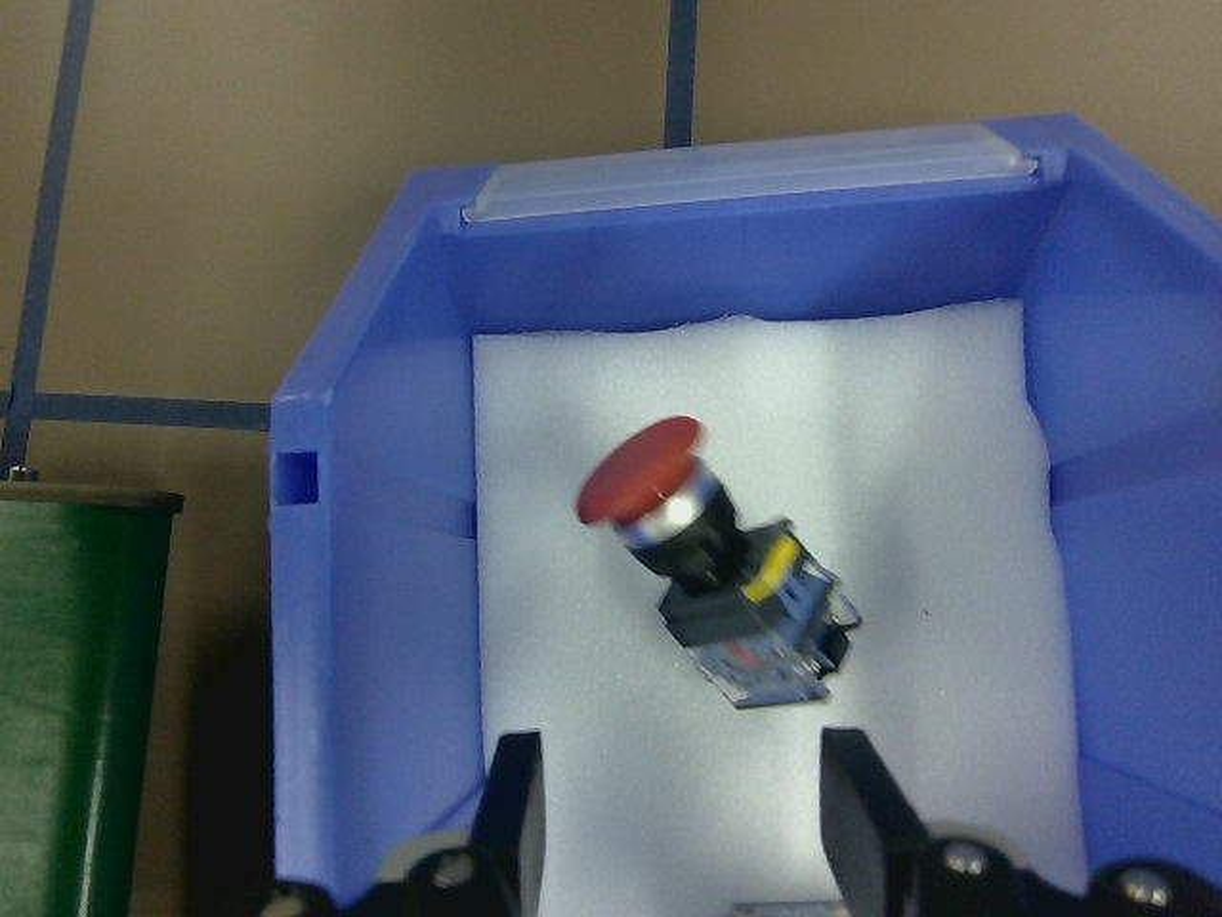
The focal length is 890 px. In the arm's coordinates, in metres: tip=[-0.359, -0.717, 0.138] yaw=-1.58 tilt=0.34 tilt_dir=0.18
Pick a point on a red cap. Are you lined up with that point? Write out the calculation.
Red cap: at (652, 467)
Spot straight below the gripper: (682, 729)
Error right in the picture ≈ -0.006 m
Error up in the picture ≈ 0.068 m
Picture right, in the arm's axes = (cos(yaw), sin(yaw)) = (cos(-1.58), sin(-1.58)) = (-0.009, -1.000)
Picture up, in the arm's axes = (-sin(yaw), cos(yaw)) = (1.000, -0.009)
Move = error right * picture right + error up * picture up = -0.006 * (-0.009, -1.000) + 0.068 * (1.000, -0.009) = (0.068, 0.005) m
Target = tip + move = (-0.359, -0.717) + (0.068, 0.005) = (-0.291, -0.712) m
Distance to move = sqrt(0.068^2 + 0.005^2) = 0.068 m
Lined up (within 0.02 m)? 0.068 >= 0.02, so no
